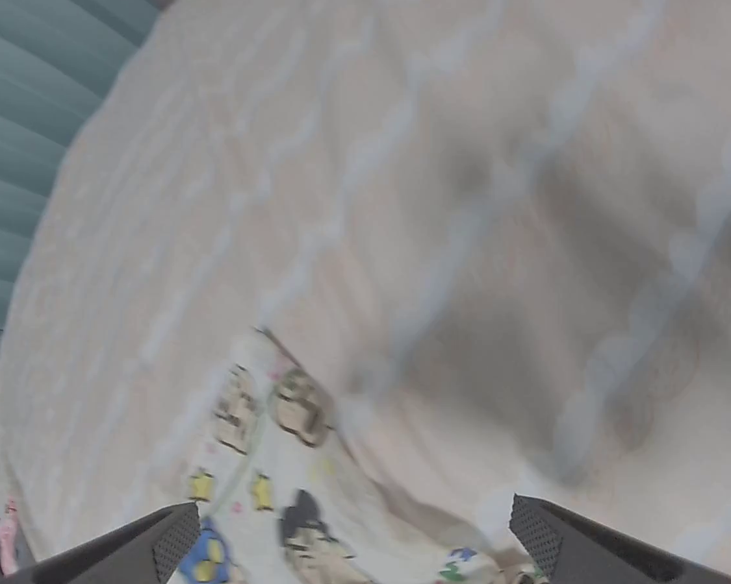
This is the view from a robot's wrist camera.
Compare the depth of the spot at <453, 405> and the spot at <296, 82>; which is closer to the camera?

the spot at <453, 405>

For this image, is the spot at <616, 374> less than 5 centimetres away from the camera? Return a boolean.

false

Find the distance between the spot at <106, 287> and the camera. (Unit: centimeters) Round it.

31 centimetres

Which one is more in the foreground, the spot at <202, 366> or the spot at <578, 112>?

the spot at <578, 112>

Next, the distance between the spot at <210, 58> and the spot at <453, 405>. (Unit: centimeters) Round it.

44 centimetres

